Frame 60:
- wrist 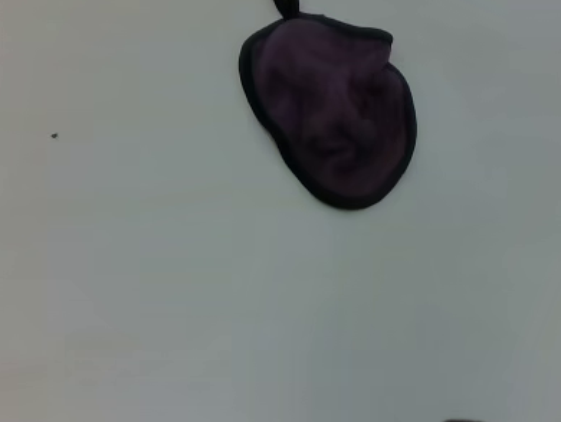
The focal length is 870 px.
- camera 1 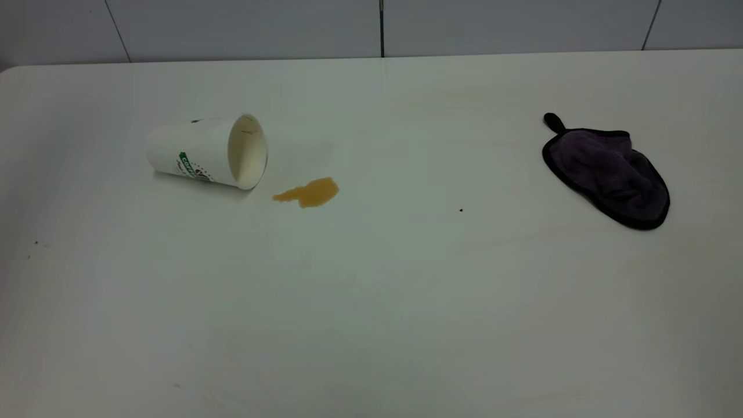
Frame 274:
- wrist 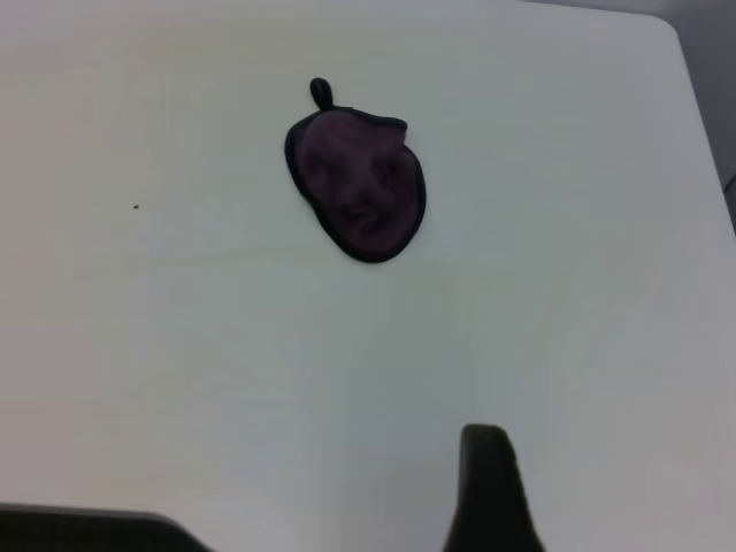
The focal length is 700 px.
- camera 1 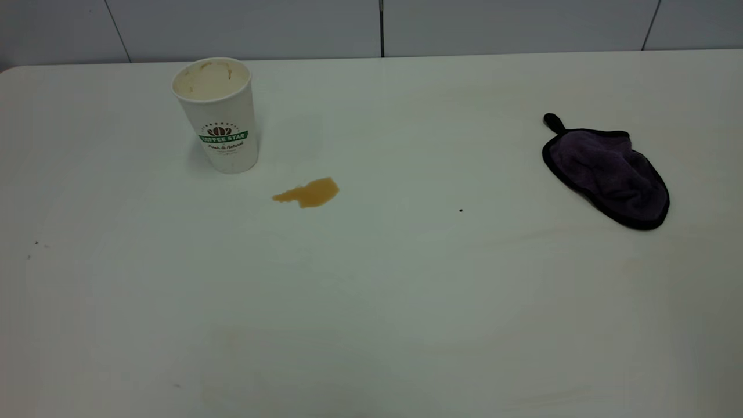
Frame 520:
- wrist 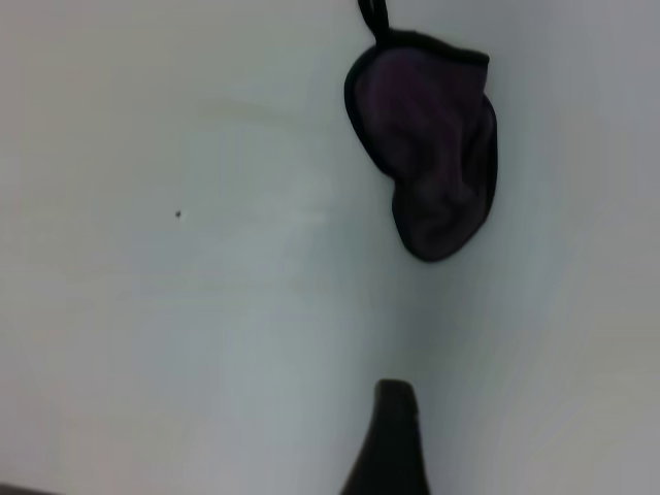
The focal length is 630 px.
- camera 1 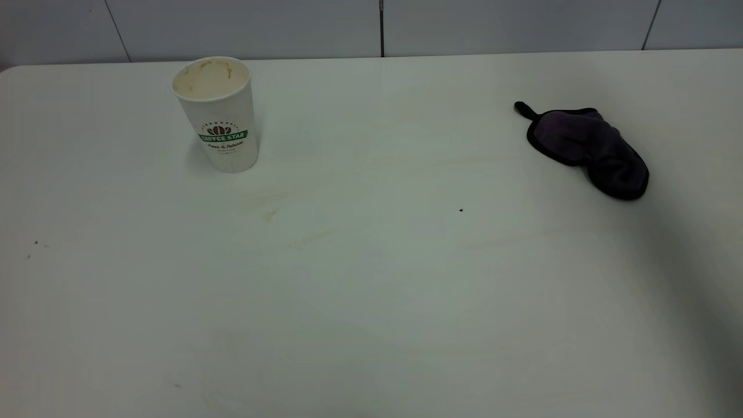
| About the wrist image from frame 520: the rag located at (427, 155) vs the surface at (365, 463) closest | the surface at (365, 463) |
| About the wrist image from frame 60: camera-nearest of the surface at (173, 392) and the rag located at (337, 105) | the surface at (173, 392) |
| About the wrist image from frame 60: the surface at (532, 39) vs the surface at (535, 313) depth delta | 133 millimetres |
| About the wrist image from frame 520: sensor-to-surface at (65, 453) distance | 490 millimetres |
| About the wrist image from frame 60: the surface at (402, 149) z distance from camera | 583 millimetres |
